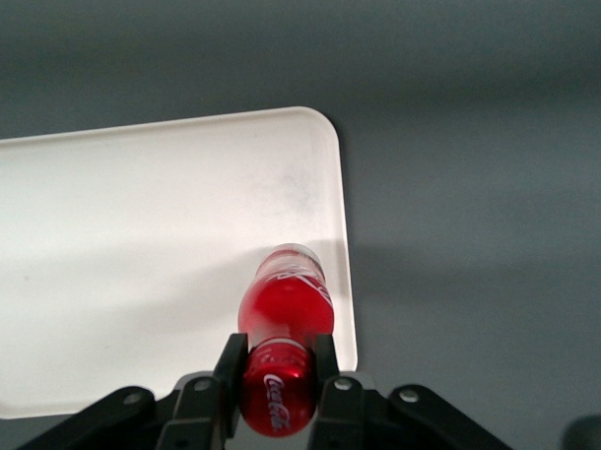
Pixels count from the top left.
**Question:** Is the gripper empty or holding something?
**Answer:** Holding something

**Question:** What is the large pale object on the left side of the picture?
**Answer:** It is a white tray with rounded corners.

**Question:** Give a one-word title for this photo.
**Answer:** Grasp

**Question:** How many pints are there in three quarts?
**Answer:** There are six pints in three quarts.

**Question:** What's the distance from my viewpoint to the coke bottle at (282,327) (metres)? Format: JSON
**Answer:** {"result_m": 0.164}

